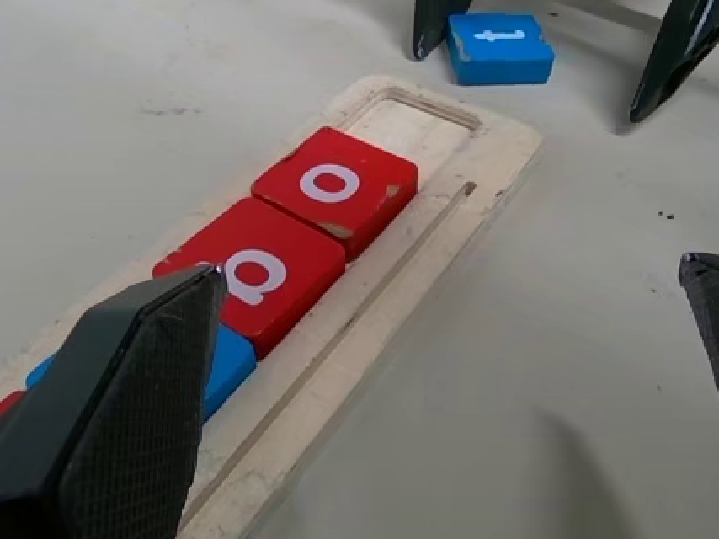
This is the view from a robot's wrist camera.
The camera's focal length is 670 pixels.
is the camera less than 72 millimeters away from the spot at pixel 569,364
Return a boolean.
False

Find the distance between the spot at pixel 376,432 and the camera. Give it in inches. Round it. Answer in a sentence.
Relative to the camera, the spot at pixel 376,432 sits at a depth of 5 inches.

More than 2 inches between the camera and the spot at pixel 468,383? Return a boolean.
True

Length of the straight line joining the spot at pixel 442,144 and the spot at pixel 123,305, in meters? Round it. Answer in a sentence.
The real-world distance between the spot at pixel 442,144 and the spot at pixel 123,305 is approximately 0.13 meters.

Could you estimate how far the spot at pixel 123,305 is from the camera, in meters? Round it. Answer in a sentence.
The depth of the spot at pixel 123,305 is 0.08 meters.

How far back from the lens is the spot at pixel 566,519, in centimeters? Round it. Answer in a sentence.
From the lens, the spot at pixel 566,519 is about 12 centimeters away.

